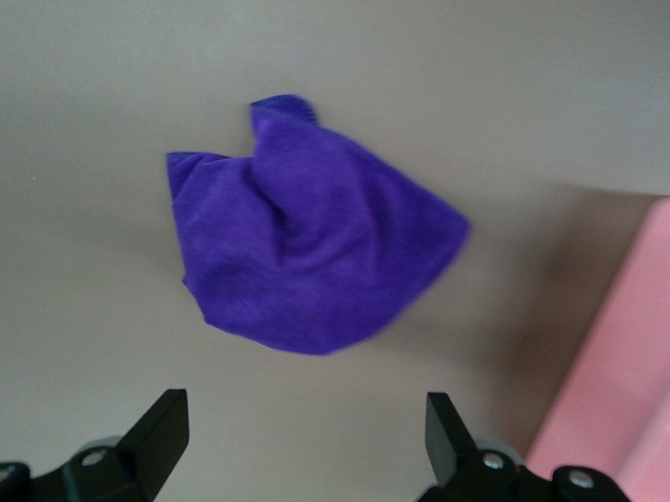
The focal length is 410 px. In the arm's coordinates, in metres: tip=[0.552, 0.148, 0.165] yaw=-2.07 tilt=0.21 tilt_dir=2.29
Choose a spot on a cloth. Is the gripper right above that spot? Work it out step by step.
Cloth: pixel (304, 251)
Going straight down, the gripper lands at: (334, 273)
Gap right in the image ~ -0.020 m
Gap up in the image ~ 0.021 m
Image right, in the arm's axes = (cos(yaw), sin(yaw)) = (cos(-2.07), sin(-2.07)) = (-0.479, -0.878)
Image up, in the arm's axes = (-sin(yaw), cos(yaw)) = (0.878, -0.479)
Move = gap right * image right + gap up * image up = -0.020 * (-0.479, -0.878) + 0.021 * (0.878, -0.479) = (0.028, 0.008) m
Target = tip + move = (0.552, 0.148) + (0.028, 0.008) = (0.580, 0.156) m
Length of the move = sqrt(0.028**2 + 0.008**2) = 0.029 m
Lined up (within 0.02 m)? 0.029 >= 0.02, so no
